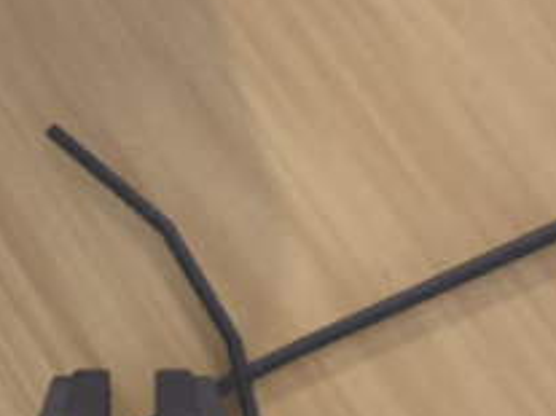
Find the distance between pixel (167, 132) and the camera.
About 12.9 cm.

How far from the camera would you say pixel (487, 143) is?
About 12.4 cm.

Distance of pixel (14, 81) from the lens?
About 13.1 cm.

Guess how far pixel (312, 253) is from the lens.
About 12.7 cm.

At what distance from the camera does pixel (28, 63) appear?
About 13.1 cm.

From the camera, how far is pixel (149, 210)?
About 12.6 cm.

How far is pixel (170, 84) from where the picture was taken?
About 12.8 cm.

